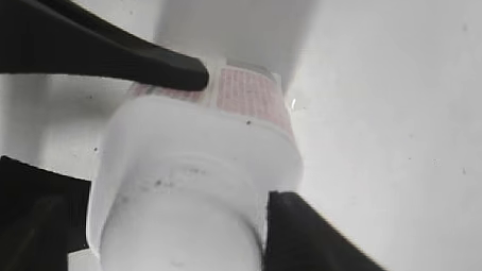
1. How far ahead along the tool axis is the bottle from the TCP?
Estimated 0.013 meters.
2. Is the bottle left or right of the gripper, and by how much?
It's 0.007 meters right.
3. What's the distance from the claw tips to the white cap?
The white cap is 0.006 meters away.
